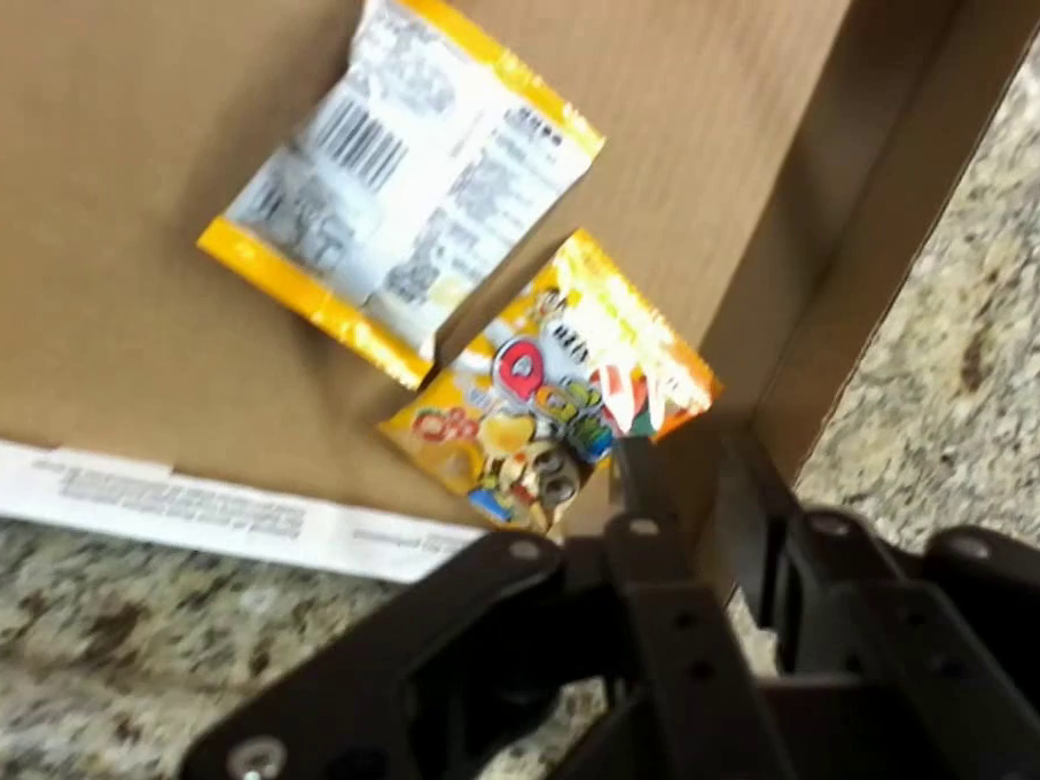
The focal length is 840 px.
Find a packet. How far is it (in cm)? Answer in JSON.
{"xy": [386, 208], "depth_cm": 27.9}
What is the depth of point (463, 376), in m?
0.327
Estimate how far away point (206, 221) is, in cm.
29.7
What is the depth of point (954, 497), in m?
0.396
